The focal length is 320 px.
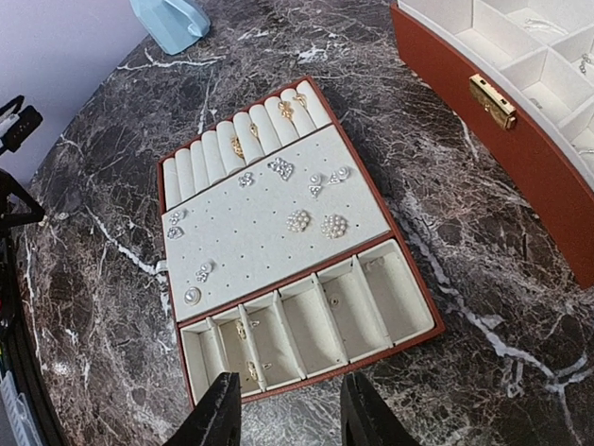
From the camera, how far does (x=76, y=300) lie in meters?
0.28

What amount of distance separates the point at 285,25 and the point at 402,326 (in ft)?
1.12

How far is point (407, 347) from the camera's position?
147mm

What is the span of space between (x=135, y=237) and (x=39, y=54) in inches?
17.59

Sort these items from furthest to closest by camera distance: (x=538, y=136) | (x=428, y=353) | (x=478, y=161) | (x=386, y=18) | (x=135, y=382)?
(x=386, y=18)
(x=135, y=382)
(x=478, y=161)
(x=428, y=353)
(x=538, y=136)

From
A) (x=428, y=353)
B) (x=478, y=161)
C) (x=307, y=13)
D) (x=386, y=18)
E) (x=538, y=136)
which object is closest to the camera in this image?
(x=538, y=136)

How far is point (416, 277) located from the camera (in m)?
0.16

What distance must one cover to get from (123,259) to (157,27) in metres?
0.31

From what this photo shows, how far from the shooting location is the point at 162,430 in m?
0.19

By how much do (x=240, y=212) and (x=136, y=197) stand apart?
153 mm

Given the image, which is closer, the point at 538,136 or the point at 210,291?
the point at 538,136

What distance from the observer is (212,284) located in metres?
0.20

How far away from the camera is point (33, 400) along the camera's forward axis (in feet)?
0.83

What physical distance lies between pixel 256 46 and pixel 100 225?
265mm

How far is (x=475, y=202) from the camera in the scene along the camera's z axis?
0.18m

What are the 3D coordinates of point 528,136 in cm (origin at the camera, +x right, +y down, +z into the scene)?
(12.4, -4.6, 13.8)

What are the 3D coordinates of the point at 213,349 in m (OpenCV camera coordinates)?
(-0.054, 0.083, 0.197)

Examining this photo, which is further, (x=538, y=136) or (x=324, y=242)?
(x=324, y=242)

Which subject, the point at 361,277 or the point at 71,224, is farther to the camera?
the point at 71,224

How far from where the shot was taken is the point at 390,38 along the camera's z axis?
265mm

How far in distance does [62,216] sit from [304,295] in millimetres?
354

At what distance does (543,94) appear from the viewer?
18.5 cm

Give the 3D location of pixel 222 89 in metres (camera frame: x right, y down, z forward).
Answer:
(-0.079, -0.142, 0.319)
